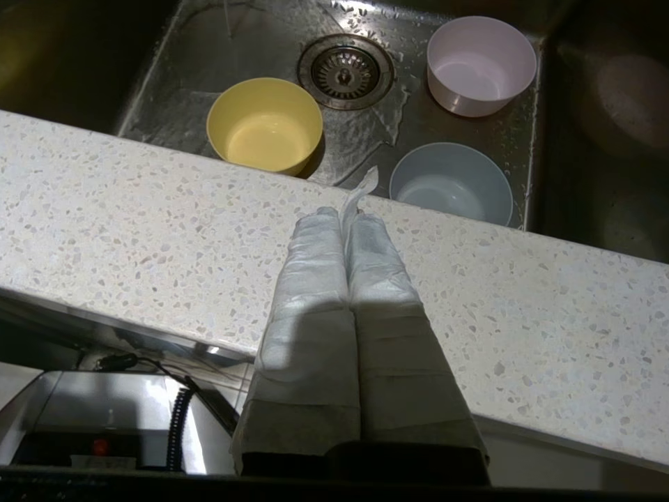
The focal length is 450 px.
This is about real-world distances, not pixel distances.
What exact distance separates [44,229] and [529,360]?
25.1cm

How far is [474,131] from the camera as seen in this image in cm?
49.3

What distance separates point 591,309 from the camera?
22.8 cm

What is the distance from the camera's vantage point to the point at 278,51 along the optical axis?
0.52 m

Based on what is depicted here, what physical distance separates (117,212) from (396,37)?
43.0 cm

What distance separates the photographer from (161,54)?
51.3 centimetres

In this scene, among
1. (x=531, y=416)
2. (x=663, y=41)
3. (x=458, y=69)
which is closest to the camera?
(x=531, y=416)

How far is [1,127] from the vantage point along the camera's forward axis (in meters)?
0.24

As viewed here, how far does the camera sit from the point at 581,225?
385 millimetres

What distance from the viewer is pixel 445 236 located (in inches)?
9.30

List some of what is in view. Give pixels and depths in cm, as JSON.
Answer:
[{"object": "yellow bowl", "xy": [265, 134], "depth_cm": 47.8}]

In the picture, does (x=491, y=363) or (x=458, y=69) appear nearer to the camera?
(x=491, y=363)

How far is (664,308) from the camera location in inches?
9.12

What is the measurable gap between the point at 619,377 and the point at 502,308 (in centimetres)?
5.9

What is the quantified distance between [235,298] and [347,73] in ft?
1.24

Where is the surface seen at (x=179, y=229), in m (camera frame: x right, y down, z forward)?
(-0.081, -0.011, 0.227)

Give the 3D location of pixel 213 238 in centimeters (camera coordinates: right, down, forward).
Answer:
(-6.3, -0.6, 22.6)

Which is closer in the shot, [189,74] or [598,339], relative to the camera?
[598,339]
